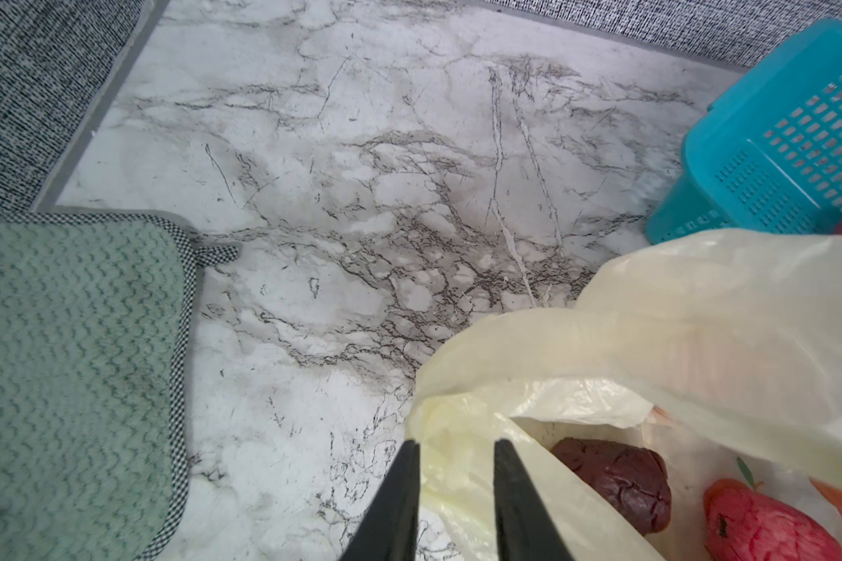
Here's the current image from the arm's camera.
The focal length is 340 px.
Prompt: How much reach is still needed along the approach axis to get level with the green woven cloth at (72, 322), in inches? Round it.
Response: Around 5 in

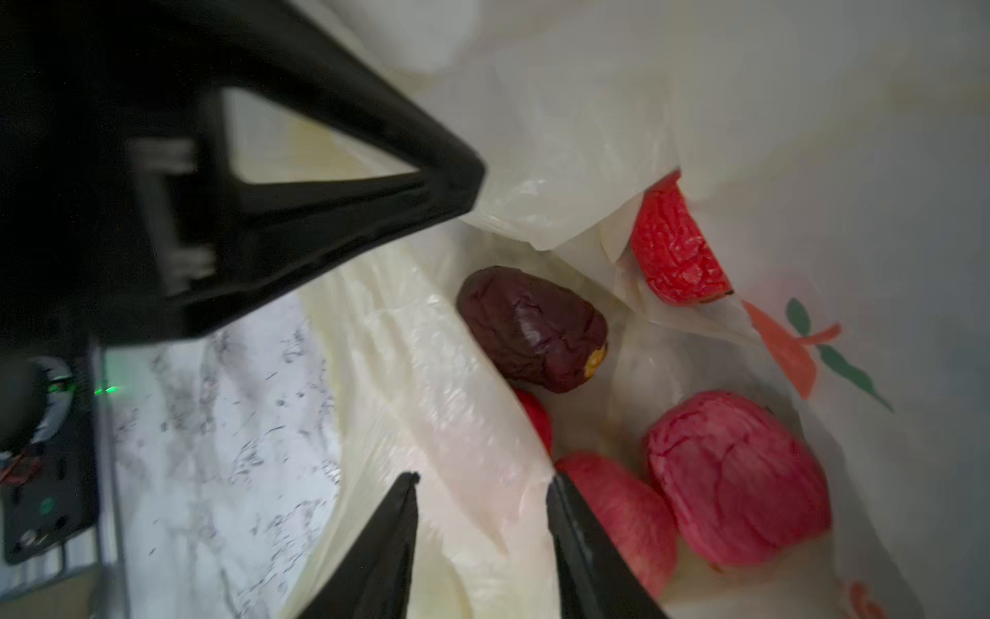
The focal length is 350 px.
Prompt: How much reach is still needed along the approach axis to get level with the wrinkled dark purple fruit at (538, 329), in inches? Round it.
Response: Around 3 in

